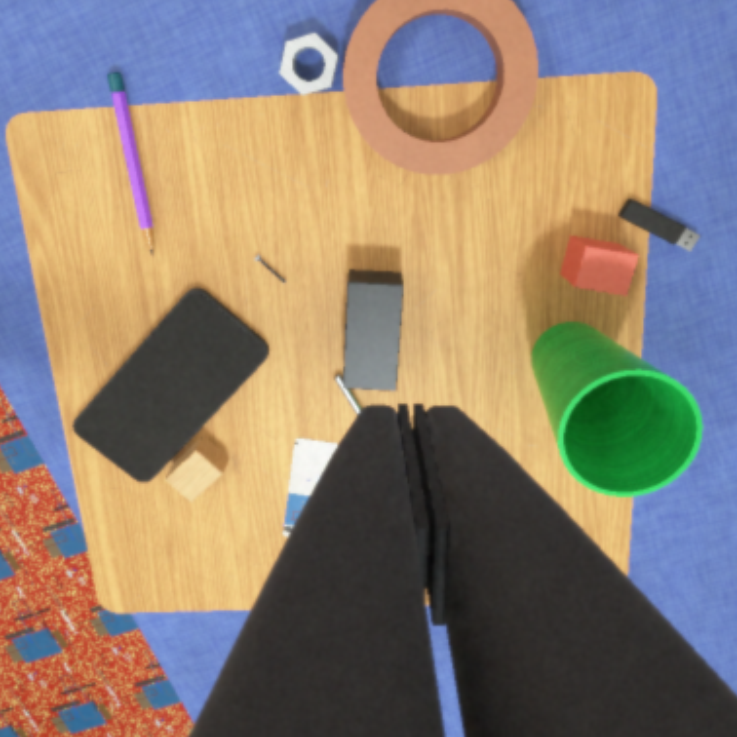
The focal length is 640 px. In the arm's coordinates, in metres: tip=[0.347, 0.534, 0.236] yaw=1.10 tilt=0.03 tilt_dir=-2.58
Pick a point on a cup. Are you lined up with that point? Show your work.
Cup: pixel (617, 416)
Where the gripper would land: (380, 192)
Error right in the image ~ 0.154 m
Error up in the image ~ -0.137 m
Image right, in the arm's axes = (cos(yaw), sin(yaw)) = (cos(1.10), sin(1.10)) = (0.454, 0.891)
Image up, in the arm's axes = (-sin(yaw), cos(yaw)) = (-0.891, 0.454)
Move = error right * image right + error up * image up = 0.154 * (0.454, 0.891) + (-0.137) * (-0.891, 0.454) = (0.192, 0.075) m
Target = tip + move = (0.347, 0.534) + (0.192, 0.075) = (0.539, 0.609) m
Length of the move = sqrt(0.192**2 + 0.075**2) = 0.206 m
Lined up (within 0.02 m)? 0.206 >= 0.02, so no
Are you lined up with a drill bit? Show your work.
Drill bit: pixel (348, 394)
Where the gripper would land: (380, 192)
Error right in the image ~ -0.021 m
Error up in the image ~ -0.144 m
Image right, in the arm's axes = (cos(yaw), sin(yaw)) = (cos(1.10), sin(1.10)) = (0.454, 0.891)
Image up, in the arm's axes = (-sin(yaw), cos(yaw)) = (-0.891, 0.454)
Move = error right * image right + error up * image up = -0.021 * (0.454, 0.891) + (-0.144) * (-0.891, 0.454) = (0.119, -0.084) m
Target = tip + move = (0.347, 0.534) + (0.119, -0.084) = (0.466, 0.450) m
Length of the move = sqrt(0.119**2 + (-0.084)**2) = 0.146 m
Lined up (within 0.02 m)? 0.146 >= 0.02, so no
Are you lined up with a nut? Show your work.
Nut: pixel (291, 59)
Where the gripper would land: (380, 192)
Error right in the image ~ -0.054 m
Error up in the image ~ 0.082 m
Image right, in the arm's axes = (cos(yaw), sin(yaw)) = (cos(1.10), sin(1.10)) = (0.454, 0.891)
Image up, in the arm's axes = (-sin(yaw), cos(yaw)) = (-0.891, 0.454)
Move = error right * image right + error up * image up = -0.054 * (0.454, 0.891) + 0.082 * (-0.891, 0.454) = (-0.098, -0.011) m
Target = tip + move = (0.347, 0.534) + (-0.098, -0.011) = (0.249, 0.523) m
Length of the move = sqrt((-0.098)**2 + (-0.011)**2) = 0.099 m
Lined up (within 0.02 m)? 0.099 >= 0.02, so no
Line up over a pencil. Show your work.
Pencil: pixel (131, 156)
Where the gripper would land: (380, 192)
Error right in the image ~ -0.161 m
Error up in the image ~ 0.023 m
Image right, in the arm's axes = (cos(yaw), sin(yaw)) = (cos(1.10), sin(1.10)) = (0.454, 0.891)
Image up, in the arm's axes = (-sin(yaw), cos(yaw)) = (-0.891, 0.454)
Move = error right * image right + error up * image up = -0.161 * (0.454, 0.891) + 0.023 * (-0.891, 0.454) = (-0.094, -0.133) m
Target = tip + move = (0.347, 0.534) + (-0.094, -0.133) = (0.253, 0.401) m
Length of the move = sqrt((-0.094)**2 + (-0.133)**2) = 0.163 m
Lined up already (within 0.02 m)? 0.163 >= 0.02, so no
